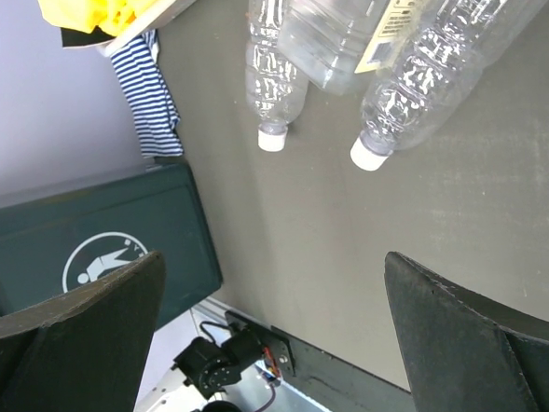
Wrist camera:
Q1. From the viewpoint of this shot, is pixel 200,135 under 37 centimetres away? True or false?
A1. False.

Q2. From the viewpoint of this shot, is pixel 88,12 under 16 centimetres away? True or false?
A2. False.

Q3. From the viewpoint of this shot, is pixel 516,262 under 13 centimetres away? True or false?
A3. False.

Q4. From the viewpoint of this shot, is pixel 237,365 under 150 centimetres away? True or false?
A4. True.

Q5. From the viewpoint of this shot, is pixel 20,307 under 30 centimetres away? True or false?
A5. False.

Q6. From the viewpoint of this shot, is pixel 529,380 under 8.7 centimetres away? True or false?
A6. True.

